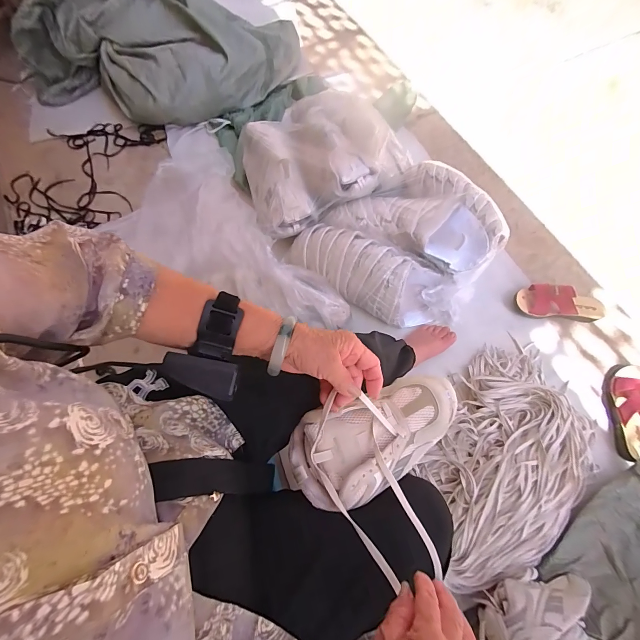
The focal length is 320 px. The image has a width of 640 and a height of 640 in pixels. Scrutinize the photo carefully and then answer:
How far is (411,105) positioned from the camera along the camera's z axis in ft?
3.49

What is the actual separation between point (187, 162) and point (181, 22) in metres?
0.59

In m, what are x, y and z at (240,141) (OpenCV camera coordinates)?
(-0.250, -0.557, 1.012)

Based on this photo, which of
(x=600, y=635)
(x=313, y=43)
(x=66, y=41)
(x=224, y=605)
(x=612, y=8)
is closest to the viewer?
(x=224, y=605)

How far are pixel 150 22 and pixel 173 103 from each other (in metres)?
0.31

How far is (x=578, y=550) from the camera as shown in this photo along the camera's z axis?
669mm

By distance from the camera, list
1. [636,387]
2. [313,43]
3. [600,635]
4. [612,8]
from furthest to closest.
[612,8], [313,43], [636,387], [600,635]

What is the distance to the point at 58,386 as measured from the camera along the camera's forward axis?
0.719ft

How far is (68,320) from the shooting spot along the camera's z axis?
0.809 feet

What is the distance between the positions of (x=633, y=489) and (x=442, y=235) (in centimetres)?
69.8

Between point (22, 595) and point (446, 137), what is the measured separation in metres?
1.37

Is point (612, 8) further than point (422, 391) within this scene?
Yes

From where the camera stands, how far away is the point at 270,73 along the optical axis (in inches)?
44.42

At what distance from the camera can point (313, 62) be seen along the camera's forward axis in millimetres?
1259

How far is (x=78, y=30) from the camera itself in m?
1.07

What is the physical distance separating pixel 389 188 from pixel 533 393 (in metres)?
0.63

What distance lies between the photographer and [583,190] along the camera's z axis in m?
2.03

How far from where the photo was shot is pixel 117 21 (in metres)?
1.07

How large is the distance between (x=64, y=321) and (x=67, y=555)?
162 mm

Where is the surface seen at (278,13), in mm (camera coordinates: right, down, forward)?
(-175, -1305, 1378)

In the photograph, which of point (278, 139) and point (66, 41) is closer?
point (278, 139)

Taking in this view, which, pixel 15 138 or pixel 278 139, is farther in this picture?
pixel 15 138

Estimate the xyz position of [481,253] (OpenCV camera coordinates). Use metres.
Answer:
(0.395, -0.163, 0.793)
